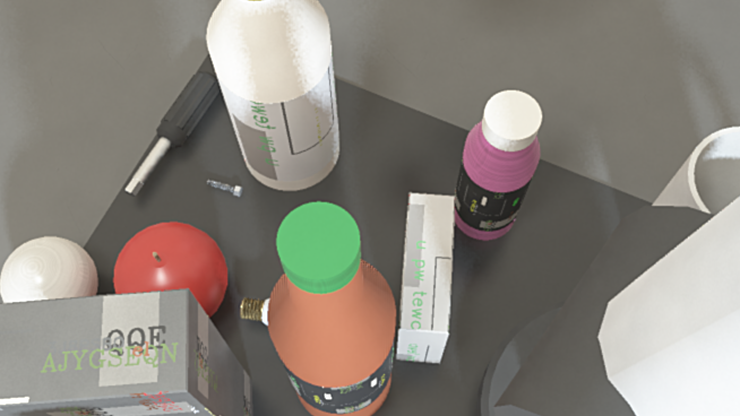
1. What's the extra depth of the screwdriver located at (179,123) beyond the bottle located at (498,165)?
(A) 0.103 meters
(B) 0.188 meters
A
2. So how far is point (257,128) from the screwdriver located at (179,123)?
(A) 0.098 meters
(B) 0.070 meters
A
3. Tell me the distance from the viewpoint to the ball located at (48,271).
(A) 0.474 meters
(B) 0.752 meters
(C) 1.896 meters
(D) 1.194 meters
A
4. Estimate the distance from the camera to the box located at (427,278).
(A) 0.453 meters
(B) 0.320 meters
A
5. Please report the distance between the lens and point (257,128).
(A) 0.298 meters
(B) 0.769 meters
(C) 0.479 meters
C
6. How far from the camera would you say point (681,176) is?
(A) 0.447 meters
(B) 3.425 meters
(C) 1.737 meters
(D) 0.881 meters
A
7. So how far away from us is point (201,104) in this picture?
(A) 0.208 meters
(B) 0.929 meters
(C) 0.564 meters
(D) 0.342 meters
C
